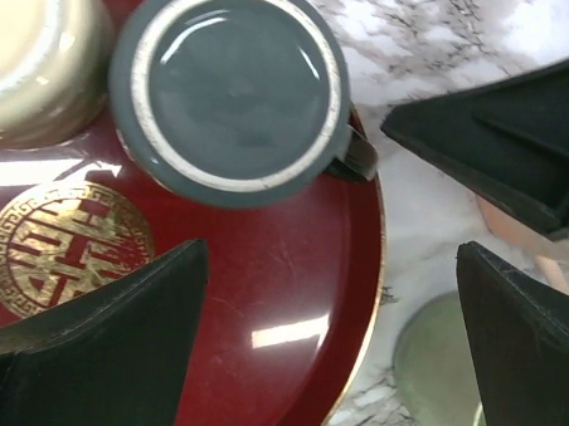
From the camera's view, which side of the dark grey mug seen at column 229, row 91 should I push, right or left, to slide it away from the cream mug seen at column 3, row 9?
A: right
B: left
B
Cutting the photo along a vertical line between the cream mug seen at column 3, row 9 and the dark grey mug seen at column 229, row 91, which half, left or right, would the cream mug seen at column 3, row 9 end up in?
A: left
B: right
A
